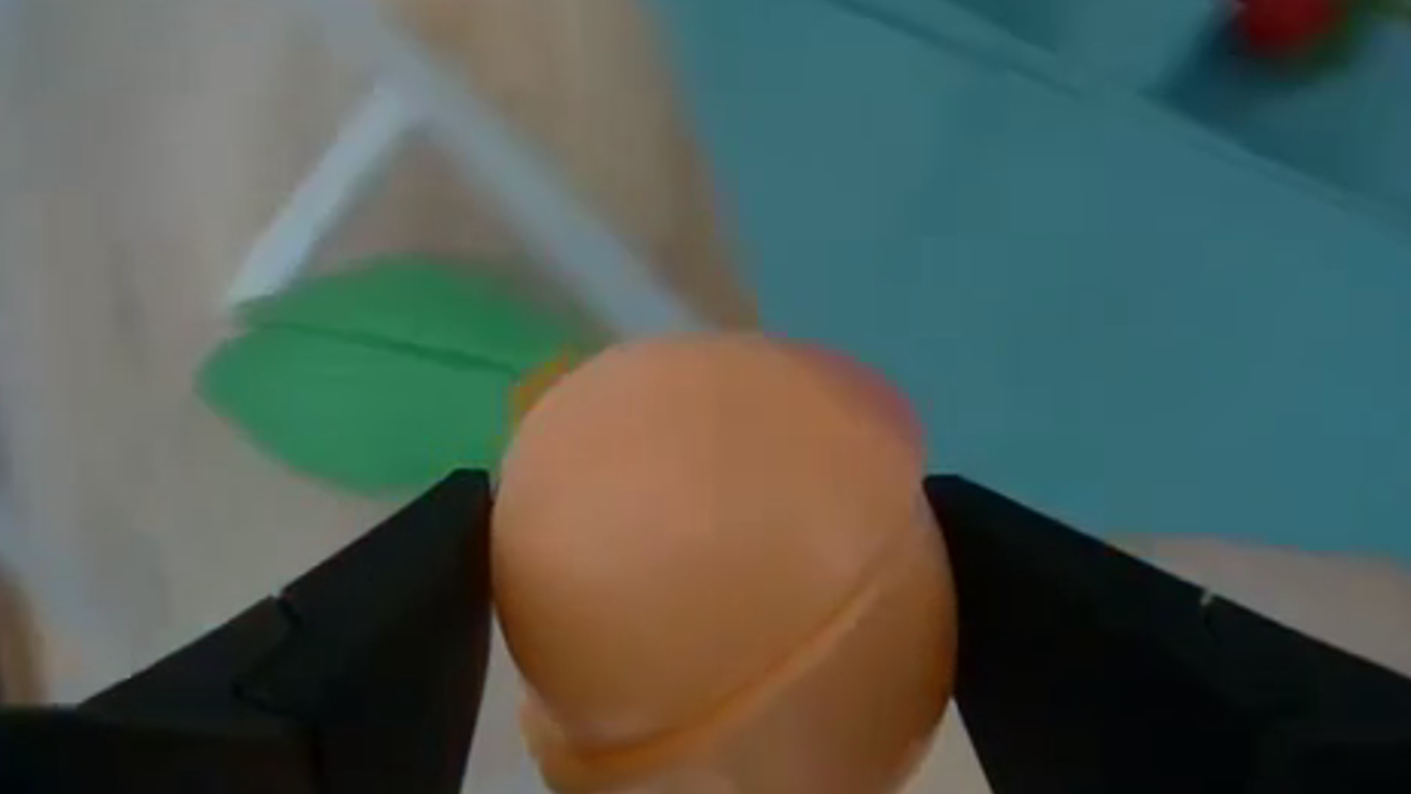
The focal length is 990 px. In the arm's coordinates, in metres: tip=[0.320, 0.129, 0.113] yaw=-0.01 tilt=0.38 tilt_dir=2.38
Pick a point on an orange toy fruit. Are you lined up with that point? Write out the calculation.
Orange toy fruit: pixel (716, 600)
Going straight down, the gripper lands at: (716, 532)
Offset right in the picture ≈ 0.006 m
Offset up in the picture ≈ 0.002 m
Picture right, in the arm's axes = (cos(yaw), sin(yaw)) = (cos(-0.01), sin(-0.01)) = (1.000, -0.010)
Picture up, in the arm's axes = (-sin(yaw), cos(yaw)) = (0.010, 1.000)
Move = offset right × picture right + offset up × picture up = 0.006 × (1.000, -0.010) + 0.002 × (0.010, 1.000) = (0.006, 0.002) m
New position = tip + move = (0.320, 0.129) + (0.006, 0.002) = (0.326, 0.131) m
Length of the move = √(0.006² + 0.002²) = 0.006 m
Lined up (within 0.02 m)? 0.006 < 0.02, so yes
